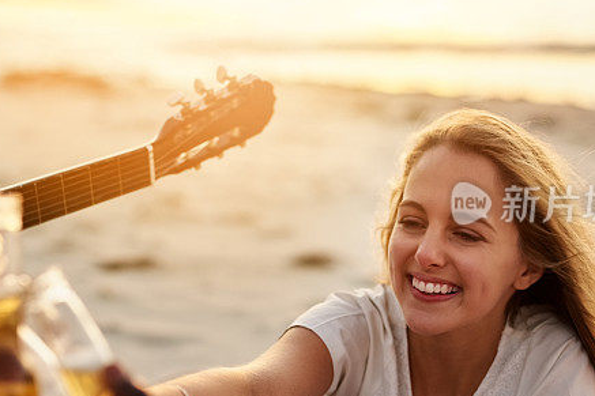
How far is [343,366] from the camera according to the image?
2.81 metres

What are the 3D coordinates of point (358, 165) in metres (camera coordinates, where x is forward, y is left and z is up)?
(7.88, -0.44, 0.23)

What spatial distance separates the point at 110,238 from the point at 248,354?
1847 mm

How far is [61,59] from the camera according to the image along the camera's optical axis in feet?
38.2

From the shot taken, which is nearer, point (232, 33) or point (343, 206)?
point (343, 206)

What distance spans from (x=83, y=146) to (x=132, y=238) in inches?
79.7

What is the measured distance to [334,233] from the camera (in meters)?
6.48

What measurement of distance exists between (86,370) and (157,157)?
1980 mm

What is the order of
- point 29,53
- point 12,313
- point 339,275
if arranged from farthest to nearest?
point 29,53 > point 339,275 > point 12,313

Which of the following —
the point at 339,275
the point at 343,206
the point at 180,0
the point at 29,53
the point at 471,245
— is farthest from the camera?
the point at 180,0

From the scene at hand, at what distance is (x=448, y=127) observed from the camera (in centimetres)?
291

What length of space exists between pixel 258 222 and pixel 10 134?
2651 millimetres

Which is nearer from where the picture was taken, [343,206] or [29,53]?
[343,206]

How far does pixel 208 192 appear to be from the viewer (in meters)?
7.19

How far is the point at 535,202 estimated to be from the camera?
2.83 m

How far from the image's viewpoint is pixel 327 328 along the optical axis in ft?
9.04

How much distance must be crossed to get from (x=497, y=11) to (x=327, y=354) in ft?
40.4

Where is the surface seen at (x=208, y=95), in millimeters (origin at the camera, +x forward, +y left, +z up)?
(3330, 271, 313)

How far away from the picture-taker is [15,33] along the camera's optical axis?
12992 mm

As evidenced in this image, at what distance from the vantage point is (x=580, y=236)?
116 inches

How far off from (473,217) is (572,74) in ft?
28.6

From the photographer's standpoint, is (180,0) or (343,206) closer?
(343,206)

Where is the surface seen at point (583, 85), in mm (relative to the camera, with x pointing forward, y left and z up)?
(10589, -2701, 1071)
